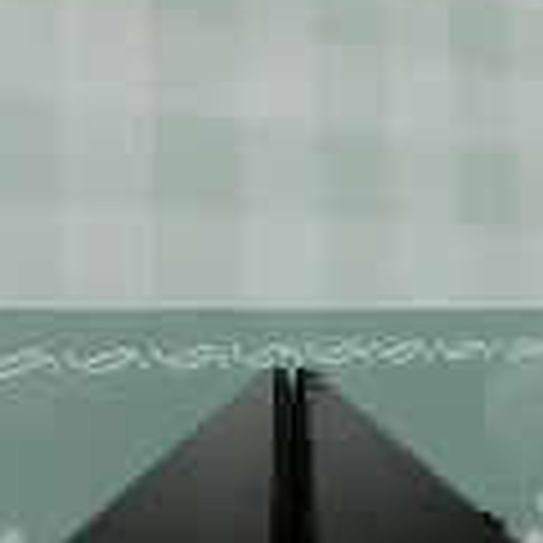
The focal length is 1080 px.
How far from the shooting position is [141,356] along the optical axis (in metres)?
0.402

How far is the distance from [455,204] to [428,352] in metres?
0.071

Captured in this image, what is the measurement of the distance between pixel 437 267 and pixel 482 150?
0.213 ft

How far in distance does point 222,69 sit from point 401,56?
0.095 meters

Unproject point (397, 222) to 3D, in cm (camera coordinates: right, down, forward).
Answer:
(5.5, -2.2, 47.3)

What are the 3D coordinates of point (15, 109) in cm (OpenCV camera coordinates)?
(-9.2, -5.8, 38.9)

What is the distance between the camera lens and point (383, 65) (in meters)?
0.481

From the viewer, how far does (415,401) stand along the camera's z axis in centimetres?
46.6

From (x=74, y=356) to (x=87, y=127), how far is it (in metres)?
0.085

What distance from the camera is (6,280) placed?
1.245ft

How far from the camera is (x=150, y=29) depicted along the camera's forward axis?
16.59 inches

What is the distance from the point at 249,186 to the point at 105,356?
0.093m

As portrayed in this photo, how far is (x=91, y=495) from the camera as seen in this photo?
385 mm

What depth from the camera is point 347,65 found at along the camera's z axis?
470mm

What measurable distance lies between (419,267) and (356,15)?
11.6 centimetres

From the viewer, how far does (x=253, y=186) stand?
437 millimetres

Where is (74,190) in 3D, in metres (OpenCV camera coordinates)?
(-0.072, -0.030, 0.397)

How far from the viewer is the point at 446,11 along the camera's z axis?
19.91 inches
